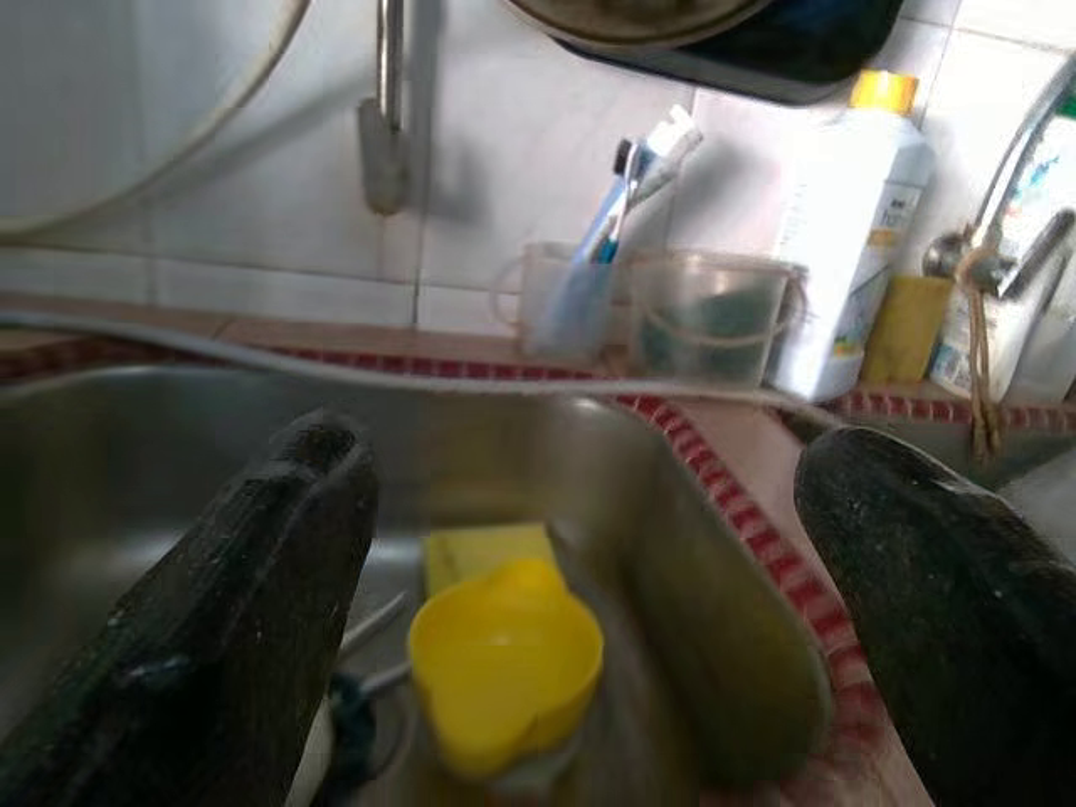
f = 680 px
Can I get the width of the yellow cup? 104 mm
